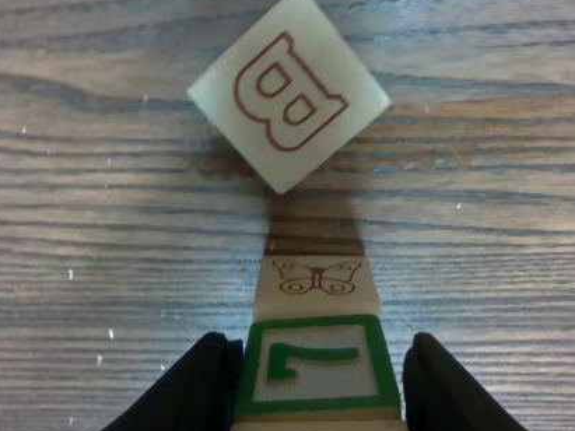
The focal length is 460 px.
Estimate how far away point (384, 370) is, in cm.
8.7
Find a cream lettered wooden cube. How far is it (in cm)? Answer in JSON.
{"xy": [288, 94], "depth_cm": 9.0}
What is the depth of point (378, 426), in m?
0.07
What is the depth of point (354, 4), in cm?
11.4
